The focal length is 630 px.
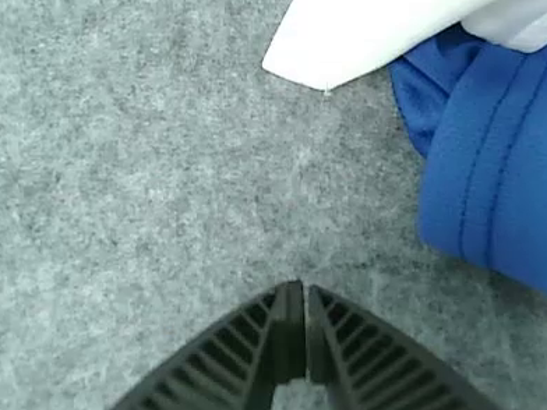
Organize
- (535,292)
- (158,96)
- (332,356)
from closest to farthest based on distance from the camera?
1. (332,356)
2. (535,292)
3. (158,96)

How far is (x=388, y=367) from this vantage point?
0.105 meters

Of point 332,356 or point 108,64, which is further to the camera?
point 108,64

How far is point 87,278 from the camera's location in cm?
16.0

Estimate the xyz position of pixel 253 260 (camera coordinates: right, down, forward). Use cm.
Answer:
(-0.5, 1.4, 15.8)

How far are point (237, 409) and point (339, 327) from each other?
28 millimetres

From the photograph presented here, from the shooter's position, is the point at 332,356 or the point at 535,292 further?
the point at 535,292

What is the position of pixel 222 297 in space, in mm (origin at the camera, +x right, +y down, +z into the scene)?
(-12, 23, 156)

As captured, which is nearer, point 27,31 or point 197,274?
point 197,274

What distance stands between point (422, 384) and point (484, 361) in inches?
2.20

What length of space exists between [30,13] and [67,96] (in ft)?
0.092

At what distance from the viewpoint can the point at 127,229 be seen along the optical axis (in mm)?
163

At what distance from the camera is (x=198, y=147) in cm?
16.7

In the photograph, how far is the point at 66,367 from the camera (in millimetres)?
155

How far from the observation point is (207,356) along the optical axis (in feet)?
0.352

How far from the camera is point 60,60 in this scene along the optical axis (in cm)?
17.6

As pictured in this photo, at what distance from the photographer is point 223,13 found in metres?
0.176

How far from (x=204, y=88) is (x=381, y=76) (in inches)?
1.88

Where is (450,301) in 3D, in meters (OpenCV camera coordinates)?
(0.043, 0.024, 0.151)

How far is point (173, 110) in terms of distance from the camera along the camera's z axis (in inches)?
6.70

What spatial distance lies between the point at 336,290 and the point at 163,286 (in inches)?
1.66

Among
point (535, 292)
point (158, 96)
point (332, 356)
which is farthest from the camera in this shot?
point (158, 96)
